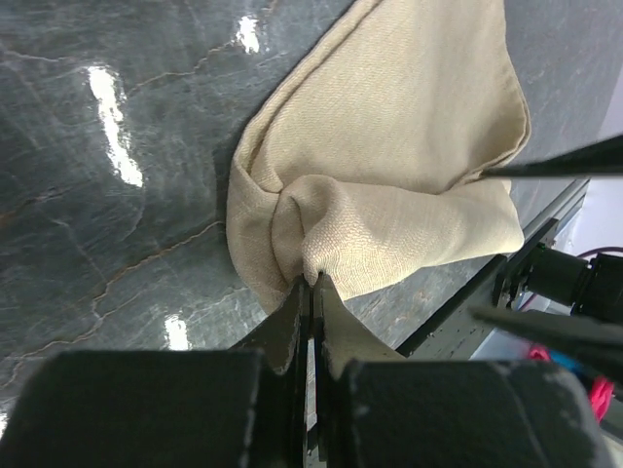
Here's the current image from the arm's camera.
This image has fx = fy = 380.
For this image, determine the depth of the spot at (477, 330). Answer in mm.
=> approx. 440 mm
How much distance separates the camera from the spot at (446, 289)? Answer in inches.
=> approx. 13.1 in
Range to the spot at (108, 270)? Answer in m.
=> approx. 0.115 m
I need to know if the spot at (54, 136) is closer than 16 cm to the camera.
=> yes
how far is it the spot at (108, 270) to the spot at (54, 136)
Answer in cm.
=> approx. 4.1 cm
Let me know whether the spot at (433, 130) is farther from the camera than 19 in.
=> no
